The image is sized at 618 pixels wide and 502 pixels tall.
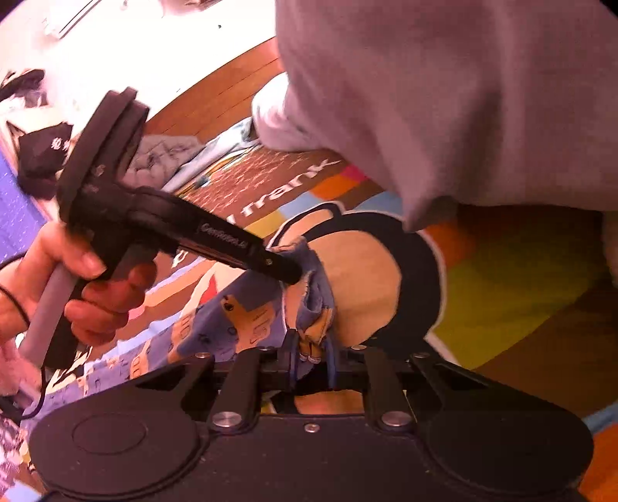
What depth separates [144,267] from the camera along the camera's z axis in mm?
176

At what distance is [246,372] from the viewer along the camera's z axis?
7.8 cm

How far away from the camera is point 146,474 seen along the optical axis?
3.5 centimetres

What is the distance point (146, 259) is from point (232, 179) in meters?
0.851

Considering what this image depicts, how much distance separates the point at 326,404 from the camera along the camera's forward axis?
16.8cm

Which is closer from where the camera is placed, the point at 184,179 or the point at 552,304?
the point at 552,304

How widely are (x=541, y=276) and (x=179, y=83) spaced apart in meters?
2.149

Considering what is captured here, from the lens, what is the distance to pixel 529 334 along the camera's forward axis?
0.132 m

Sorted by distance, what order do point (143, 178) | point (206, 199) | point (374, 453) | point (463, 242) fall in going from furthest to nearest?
point (143, 178)
point (206, 199)
point (463, 242)
point (374, 453)

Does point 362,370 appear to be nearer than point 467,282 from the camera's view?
Yes

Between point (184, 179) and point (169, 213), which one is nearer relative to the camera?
point (169, 213)

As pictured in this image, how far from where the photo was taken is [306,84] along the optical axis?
0.222 meters

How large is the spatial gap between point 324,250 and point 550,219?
0.239 m

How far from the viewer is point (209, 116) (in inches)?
63.32

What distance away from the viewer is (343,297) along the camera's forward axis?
0.830 feet

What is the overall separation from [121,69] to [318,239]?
7.134 feet

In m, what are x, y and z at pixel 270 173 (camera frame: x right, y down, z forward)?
(-0.107, -0.242, 0.722)

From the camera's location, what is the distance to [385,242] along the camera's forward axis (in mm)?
277

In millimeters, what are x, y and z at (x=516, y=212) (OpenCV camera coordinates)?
(178, -46, 200)

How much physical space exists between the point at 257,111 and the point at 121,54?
130.3 cm

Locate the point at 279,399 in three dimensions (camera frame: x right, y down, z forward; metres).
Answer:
(-0.022, 0.091, 0.183)

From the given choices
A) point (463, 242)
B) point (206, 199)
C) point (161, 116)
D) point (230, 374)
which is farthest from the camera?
point (161, 116)

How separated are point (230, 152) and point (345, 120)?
54.58 inches
